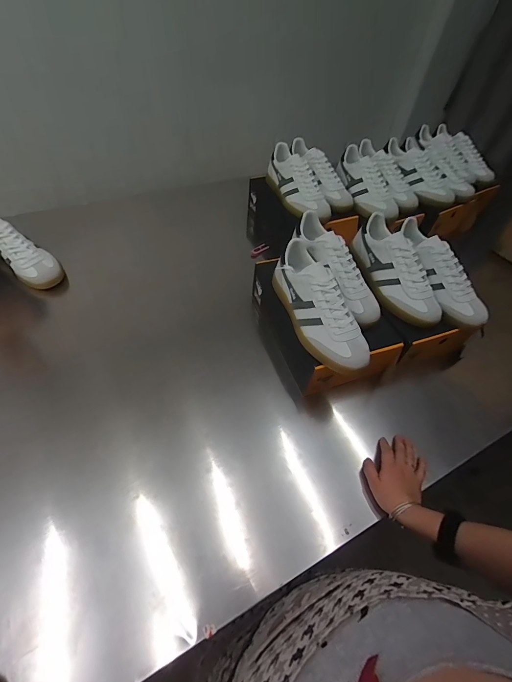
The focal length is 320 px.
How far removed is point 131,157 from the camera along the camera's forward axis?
4.413ft

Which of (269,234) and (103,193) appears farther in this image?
(103,193)

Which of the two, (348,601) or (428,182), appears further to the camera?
(428,182)

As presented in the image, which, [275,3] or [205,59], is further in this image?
[205,59]

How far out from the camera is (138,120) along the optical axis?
1.28m

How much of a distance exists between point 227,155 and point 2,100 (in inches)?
33.02

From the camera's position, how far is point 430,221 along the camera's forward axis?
0.98 meters

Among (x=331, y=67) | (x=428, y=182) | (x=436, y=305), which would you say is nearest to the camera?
(x=436, y=305)

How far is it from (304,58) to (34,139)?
1.07 meters

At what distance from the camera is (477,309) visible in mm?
667

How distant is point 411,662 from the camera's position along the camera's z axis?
19.6 centimetres

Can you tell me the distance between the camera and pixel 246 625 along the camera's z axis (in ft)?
1.96

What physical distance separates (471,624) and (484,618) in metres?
0.01

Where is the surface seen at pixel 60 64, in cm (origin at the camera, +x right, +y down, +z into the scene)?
(-72.3, -102.6, 117.0)

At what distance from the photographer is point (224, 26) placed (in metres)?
1.02

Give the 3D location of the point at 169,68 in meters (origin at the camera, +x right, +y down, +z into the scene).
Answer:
(-0.321, -1.006, 1.165)

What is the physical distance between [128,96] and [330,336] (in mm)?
1338

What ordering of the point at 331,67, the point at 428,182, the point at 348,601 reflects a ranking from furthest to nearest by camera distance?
the point at 428,182
the point at 331,67
the point at 348,601

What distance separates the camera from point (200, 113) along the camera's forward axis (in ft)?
4.03

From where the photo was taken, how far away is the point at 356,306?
2.059 ft

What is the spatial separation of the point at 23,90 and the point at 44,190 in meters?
0.34

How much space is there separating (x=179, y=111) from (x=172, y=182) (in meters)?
0.26

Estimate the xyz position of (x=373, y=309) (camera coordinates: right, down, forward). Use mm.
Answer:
(237, -63, 636)
